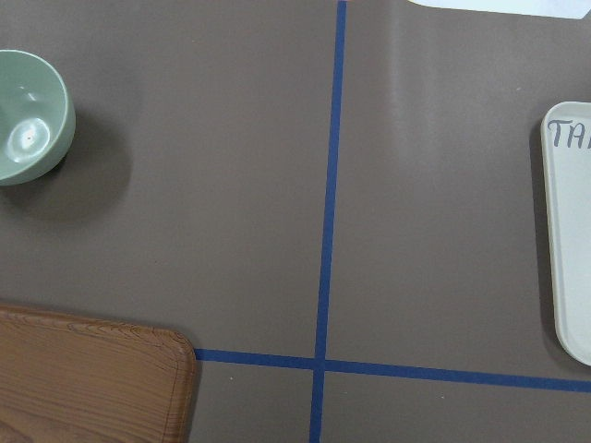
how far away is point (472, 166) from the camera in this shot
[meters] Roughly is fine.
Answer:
around 0.44 meters
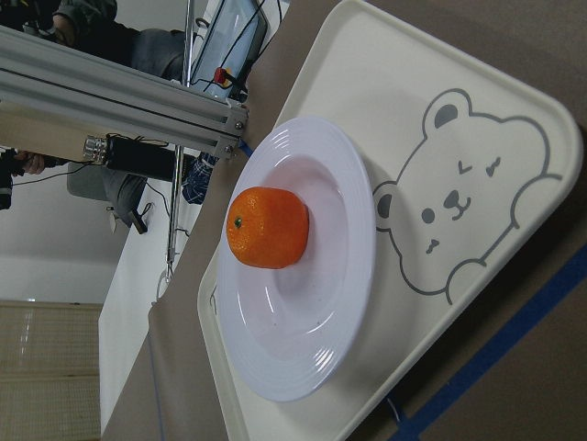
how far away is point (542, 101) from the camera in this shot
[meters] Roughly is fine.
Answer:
around 0.21 meters
